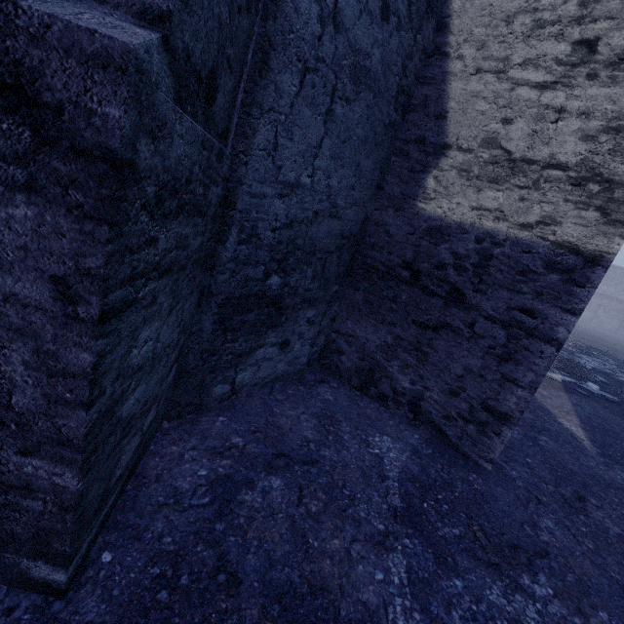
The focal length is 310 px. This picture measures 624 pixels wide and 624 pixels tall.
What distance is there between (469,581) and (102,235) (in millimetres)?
3064

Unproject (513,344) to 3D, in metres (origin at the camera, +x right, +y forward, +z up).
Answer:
(2.18, 3.38, -0.35)

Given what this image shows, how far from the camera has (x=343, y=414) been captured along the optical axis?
3.75 m

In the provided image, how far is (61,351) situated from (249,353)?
2.19m

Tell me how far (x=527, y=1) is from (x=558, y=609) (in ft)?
17.5

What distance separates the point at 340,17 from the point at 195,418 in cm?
357

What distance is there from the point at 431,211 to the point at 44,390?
3.84 m

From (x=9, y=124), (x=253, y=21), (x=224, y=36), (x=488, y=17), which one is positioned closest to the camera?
(x=9, y=124)

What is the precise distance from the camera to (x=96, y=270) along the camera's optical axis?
1.01m

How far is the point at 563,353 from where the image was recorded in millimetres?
14406

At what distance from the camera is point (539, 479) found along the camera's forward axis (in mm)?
3779

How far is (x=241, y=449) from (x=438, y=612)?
5.70 ft

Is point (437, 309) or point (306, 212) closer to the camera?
point (306, 212)

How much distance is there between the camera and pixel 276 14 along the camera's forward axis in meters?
2.01

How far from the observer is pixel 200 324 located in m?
2.57

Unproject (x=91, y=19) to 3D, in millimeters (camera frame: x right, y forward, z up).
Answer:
(-616, 870, 817)

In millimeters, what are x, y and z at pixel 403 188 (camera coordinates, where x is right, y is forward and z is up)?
(1139, 3898, 1541)

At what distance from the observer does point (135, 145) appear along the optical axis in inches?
38.4

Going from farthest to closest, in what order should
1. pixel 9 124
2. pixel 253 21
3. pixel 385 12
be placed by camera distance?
pixel 385 12 → pixel 253 21 → pixel 9 124

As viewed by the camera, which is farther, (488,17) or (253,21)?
(488,17)

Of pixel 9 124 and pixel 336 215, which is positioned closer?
pixel 9 124

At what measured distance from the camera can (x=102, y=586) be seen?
157 centimetres

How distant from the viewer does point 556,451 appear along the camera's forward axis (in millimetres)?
4621
